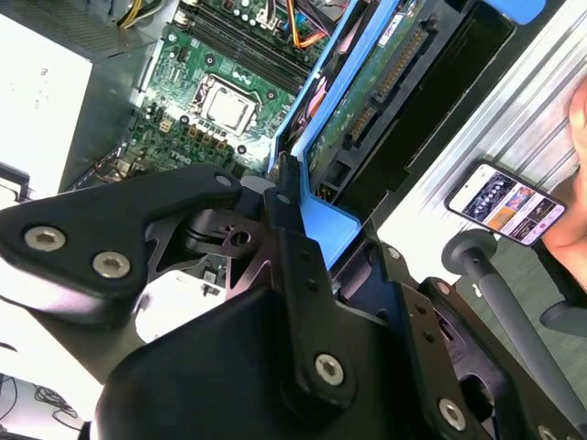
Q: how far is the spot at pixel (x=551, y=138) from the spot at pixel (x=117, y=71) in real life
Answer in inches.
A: 19.7 in
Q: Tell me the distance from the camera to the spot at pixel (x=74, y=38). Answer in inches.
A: 10.8 in
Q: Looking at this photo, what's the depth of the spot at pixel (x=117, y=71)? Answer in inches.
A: 12.5 in
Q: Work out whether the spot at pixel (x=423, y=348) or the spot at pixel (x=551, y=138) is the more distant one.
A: The spot at pixel (x=551, y=138)
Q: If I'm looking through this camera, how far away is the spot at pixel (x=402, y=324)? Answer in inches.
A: 3.4 in
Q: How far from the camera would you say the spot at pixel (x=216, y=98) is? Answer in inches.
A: 15.9 in
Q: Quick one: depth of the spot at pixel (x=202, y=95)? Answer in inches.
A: 15.9 in
